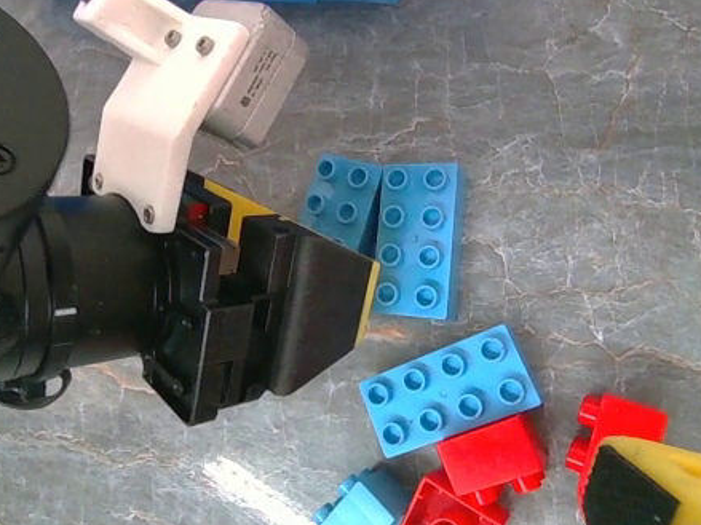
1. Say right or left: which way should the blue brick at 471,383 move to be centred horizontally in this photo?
Left
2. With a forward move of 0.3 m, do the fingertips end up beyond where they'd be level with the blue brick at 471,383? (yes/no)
Yes
